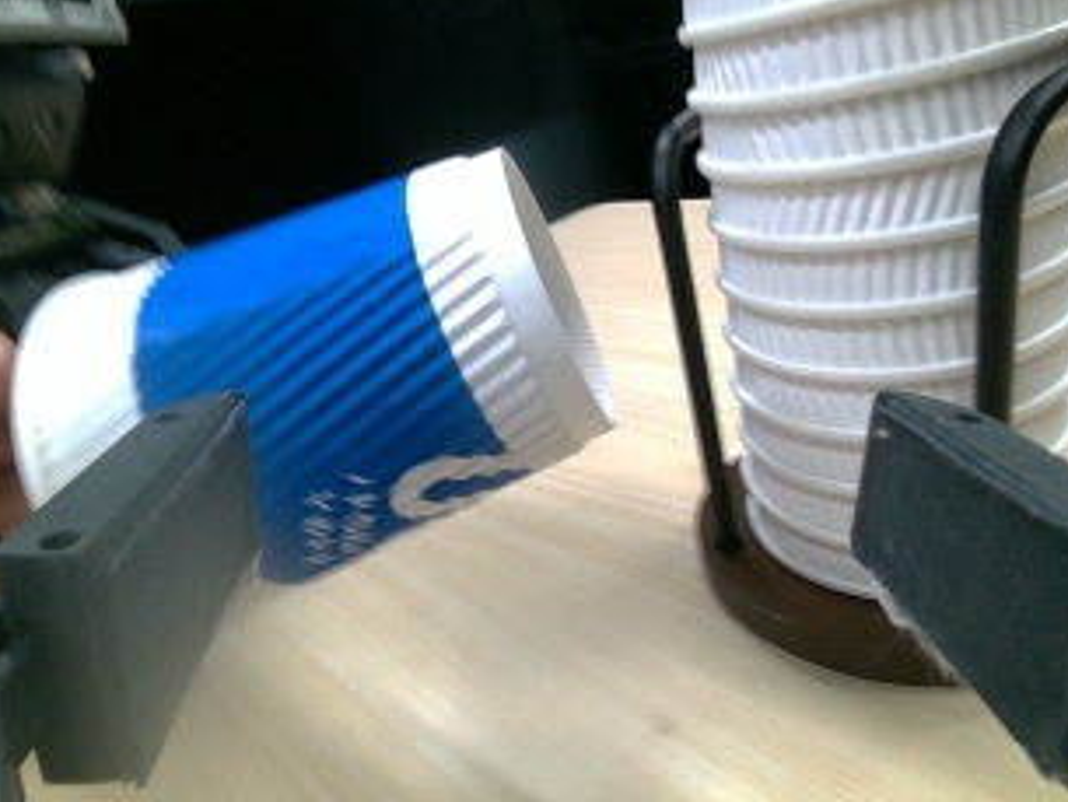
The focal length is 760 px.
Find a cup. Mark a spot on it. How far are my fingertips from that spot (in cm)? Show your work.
Where the fingertips would meet: pixel (545, 424), depth ≈ 11.2 cm
Cup: pixel (379, 313), depth ≈ 11.7 cm
Forward = object depth - fingertip depth = 11.7 - 11.2 = 0.5 cm
Right of the fingertips ≈ -2.5 cm
Down from the fingertips ≈ -1.7 cm
Total distance = sqrt(forward^2 + right^2 + down^2) = sqrt(0.5^2 + (-2.5)^2 + (-1.7)^2) = 3.1 cm
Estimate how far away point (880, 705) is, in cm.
17.3
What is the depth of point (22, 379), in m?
0.129
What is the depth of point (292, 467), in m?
0.123
